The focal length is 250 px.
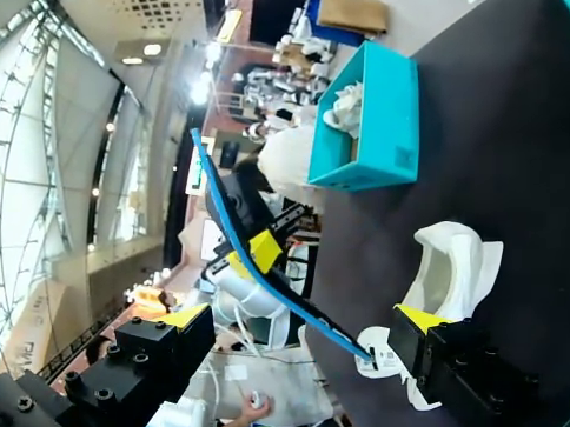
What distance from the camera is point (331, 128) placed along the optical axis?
78.9 cm

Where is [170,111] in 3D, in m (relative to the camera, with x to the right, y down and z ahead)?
(-3.121, -2.744, 5.768)

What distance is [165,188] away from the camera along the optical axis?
257.21 inches

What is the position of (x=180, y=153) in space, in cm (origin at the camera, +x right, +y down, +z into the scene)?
(-296.3, -169.5, 645.3)

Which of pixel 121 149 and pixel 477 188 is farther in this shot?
pixel 121 149

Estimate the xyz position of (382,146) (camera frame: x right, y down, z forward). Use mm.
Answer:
(180, -127, 428)

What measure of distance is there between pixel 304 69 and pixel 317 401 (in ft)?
17.343

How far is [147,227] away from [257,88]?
4937mm

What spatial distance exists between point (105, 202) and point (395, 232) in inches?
255.99

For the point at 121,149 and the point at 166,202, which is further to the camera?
the point at 166,202

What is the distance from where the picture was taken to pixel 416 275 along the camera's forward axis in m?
0.410

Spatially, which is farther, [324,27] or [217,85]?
[217,85]

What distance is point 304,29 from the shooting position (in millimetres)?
2488

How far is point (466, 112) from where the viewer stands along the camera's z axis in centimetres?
31.0

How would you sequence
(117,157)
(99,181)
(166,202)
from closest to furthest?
(99,181)
(117,157)
(166,202)

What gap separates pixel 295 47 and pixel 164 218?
18.704 feet

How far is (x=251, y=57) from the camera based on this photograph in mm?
5361

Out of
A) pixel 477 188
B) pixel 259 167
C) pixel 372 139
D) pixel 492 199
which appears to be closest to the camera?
pixel 492 199

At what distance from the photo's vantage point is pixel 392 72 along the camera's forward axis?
434 mm

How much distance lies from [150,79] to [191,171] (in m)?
2.909

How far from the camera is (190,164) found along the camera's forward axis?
261.91 inches

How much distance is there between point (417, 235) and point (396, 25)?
2702mm

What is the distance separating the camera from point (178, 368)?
72mm
